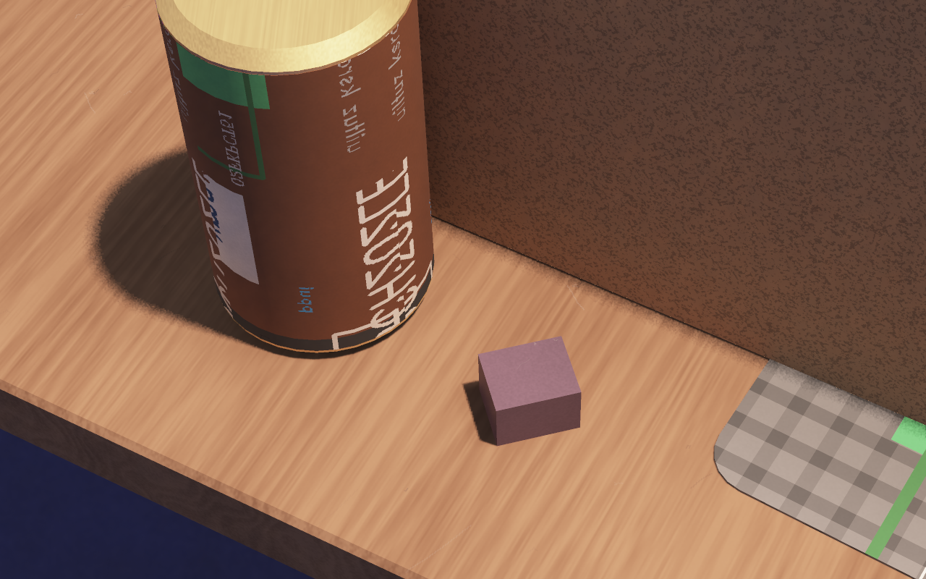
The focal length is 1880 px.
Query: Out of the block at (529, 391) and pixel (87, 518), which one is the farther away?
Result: pixel (87, 518)
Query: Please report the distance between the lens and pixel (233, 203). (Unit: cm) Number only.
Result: 50.1
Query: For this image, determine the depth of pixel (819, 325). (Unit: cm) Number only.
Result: 51.9
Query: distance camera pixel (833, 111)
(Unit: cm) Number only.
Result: 45.8
